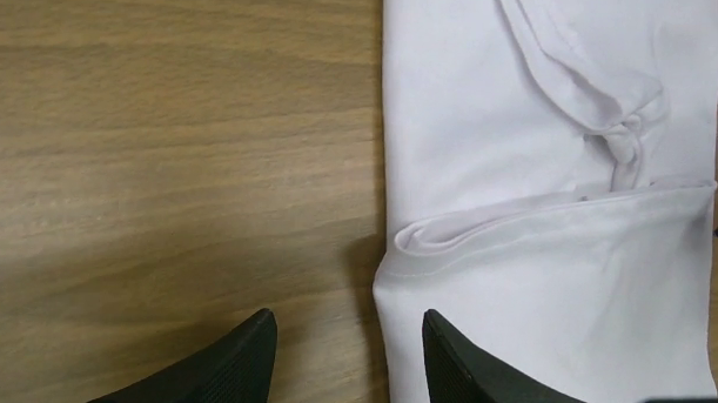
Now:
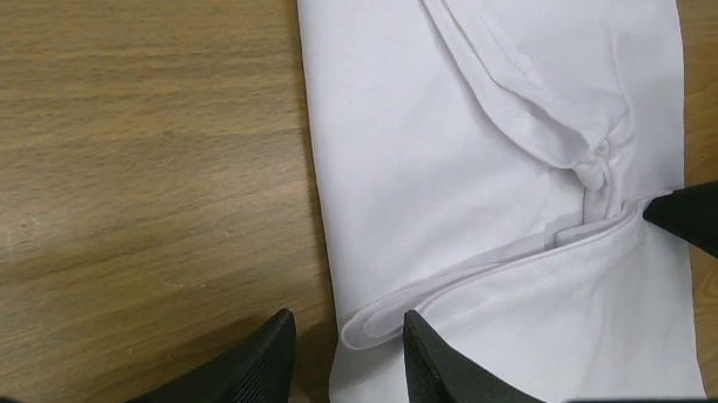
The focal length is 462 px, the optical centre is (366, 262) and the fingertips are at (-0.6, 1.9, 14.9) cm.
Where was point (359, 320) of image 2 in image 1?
[408, 232]
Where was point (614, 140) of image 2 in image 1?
[646, 116]
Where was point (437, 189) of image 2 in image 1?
[483, 134]
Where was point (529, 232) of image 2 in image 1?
[561, 187]
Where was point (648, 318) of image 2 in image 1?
[663, 291]
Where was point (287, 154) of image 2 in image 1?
[360, 84]
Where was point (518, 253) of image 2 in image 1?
[551, 203]
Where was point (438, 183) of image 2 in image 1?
[485, 129]
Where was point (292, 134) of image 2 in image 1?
[366, 68]
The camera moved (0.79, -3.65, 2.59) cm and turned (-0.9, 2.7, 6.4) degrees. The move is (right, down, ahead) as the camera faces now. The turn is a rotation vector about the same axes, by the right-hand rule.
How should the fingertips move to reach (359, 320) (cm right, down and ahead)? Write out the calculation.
Same point in image 1: (408, 232)
Lens distortion: small
With the camera's turn undone = (408, 232) rotated by (0.9, -2.7, -6.4) degrees = (382, 222)
Disparity in y = 222 − 320 = -98 px
Pixels from centre = 222 − 262 = -40 px
Depth = (focal length × move down − pixels from centre × move ahead) / disparity = (462 × (-3.65) − (-40) × 2.59) / (-98) = (-1686.3 − (-103.6)) / (-98) = -1582.7 / (-98) = 16.2 cm
Right of the camera = (x − centre x) × depth / focal length = (359 − 366) × 16.2 / 462 = -0.2 cm
Down from the camera = (y − centre y) × depth / focal length = (320 − 262) × 16.2 / 462 = 2.0 cm
Offset = (right, down, depth) − fingertips = (-0.2, 2.0, 16.2) − (-0.6, 1.9, 14.9) = (0.4, 0.1, 1.3) cm
Is that point where the fingertips would close? maybe
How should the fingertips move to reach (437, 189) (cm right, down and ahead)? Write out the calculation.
Same point in image 1: (483, 134)
Lens distortion: small
With the camera's turn undone = (483, 134) rotated by (0.9, -2.7, -6.4) degrees = (445, 116)
Disparity in y = 116 − 189 = -73 px
Pixels from centre = 116 − 262 = -146 px
Depth = (focal length × move down − pixels from centre × move ahead) / disparity = (462 × (-3.65) − (-146) × 2.59) / (-73) = (-1686.3 − (-378.14)) / (-73) = -1308.16 / (-73) = 17.9 cm
Right of the camera = (x − centre x) × depth / focal length = (437 − 366) × 17.9 / 462 = 2.8 cm
Down from the camera = (y − centre y) × depth / focal length = (189 − 262) × 17.9 / 462 = -2.8 cm
Offset = (right, down, depth) − fingertips = (2.8, -2.8, 17.9) − (-0.6, 1.9, 14.9) = (3.4, -4.7, 3.0) cm
Is that point where the fingertips would close? no
